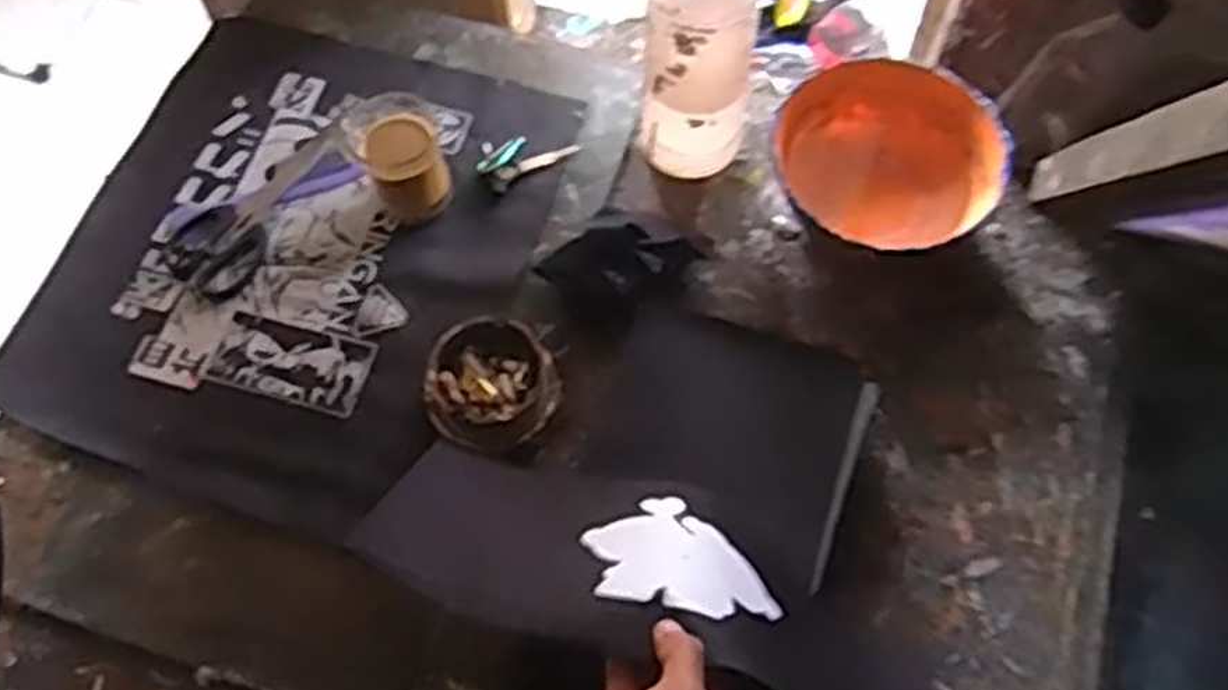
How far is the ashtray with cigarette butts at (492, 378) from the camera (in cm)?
82.2
